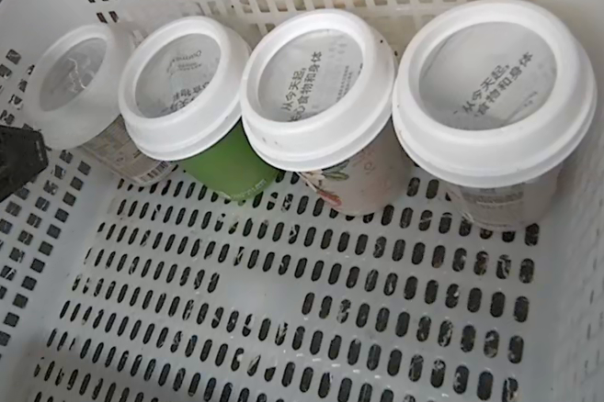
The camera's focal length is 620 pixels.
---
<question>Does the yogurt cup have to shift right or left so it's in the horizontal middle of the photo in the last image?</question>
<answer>left</answer>
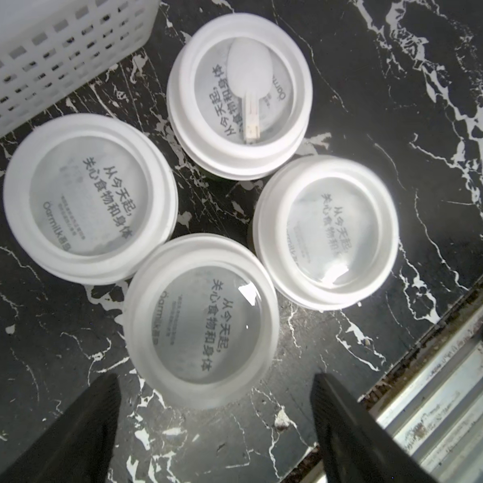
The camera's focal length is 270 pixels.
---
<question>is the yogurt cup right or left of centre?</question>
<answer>left</answer>
